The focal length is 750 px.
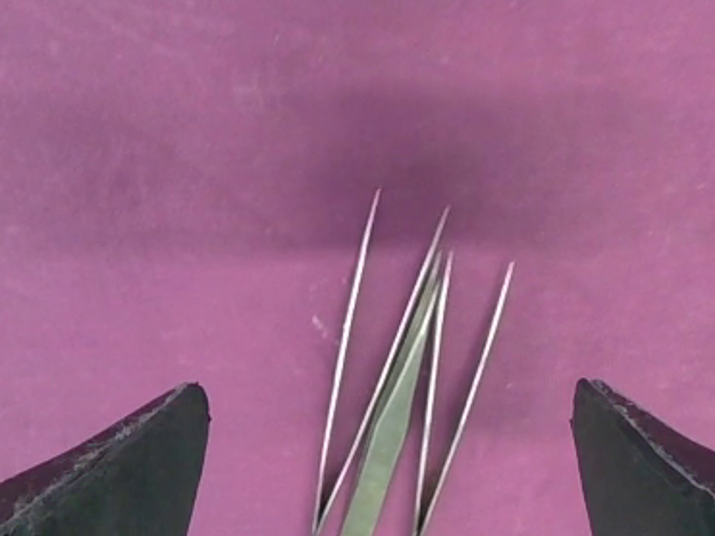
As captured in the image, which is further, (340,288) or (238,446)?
(238,446)

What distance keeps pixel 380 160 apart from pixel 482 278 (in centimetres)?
4.1

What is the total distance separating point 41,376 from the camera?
226mm

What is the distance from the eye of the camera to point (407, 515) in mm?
240

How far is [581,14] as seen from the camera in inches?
6.26

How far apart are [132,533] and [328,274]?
9.7 centimetres

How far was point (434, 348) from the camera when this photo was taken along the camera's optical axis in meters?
0.205

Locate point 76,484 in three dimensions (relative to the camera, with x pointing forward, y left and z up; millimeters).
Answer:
(98, 35, -27)

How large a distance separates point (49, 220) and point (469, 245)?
0.351 ft

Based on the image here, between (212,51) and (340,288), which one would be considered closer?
(212,51)

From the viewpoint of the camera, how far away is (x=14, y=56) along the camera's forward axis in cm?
17.8

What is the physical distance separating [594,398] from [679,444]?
2.6 cm

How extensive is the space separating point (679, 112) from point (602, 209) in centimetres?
2.9

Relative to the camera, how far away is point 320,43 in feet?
0.554

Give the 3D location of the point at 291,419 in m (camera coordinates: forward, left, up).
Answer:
(0.225, 0.019, -0.045)

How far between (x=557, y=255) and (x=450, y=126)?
4.4cm

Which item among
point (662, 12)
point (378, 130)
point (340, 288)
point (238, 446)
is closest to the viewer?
point (662, 12)

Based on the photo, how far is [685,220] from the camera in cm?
18.0

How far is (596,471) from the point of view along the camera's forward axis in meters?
0.127

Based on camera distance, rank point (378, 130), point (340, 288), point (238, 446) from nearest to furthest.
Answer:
point (378, 130) < point (340, 288) < point (238, 446)

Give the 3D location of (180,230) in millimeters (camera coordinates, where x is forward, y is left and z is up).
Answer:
(197, 45, 10)

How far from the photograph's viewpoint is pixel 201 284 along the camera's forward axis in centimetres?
20.4

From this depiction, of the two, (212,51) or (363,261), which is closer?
(212,51)
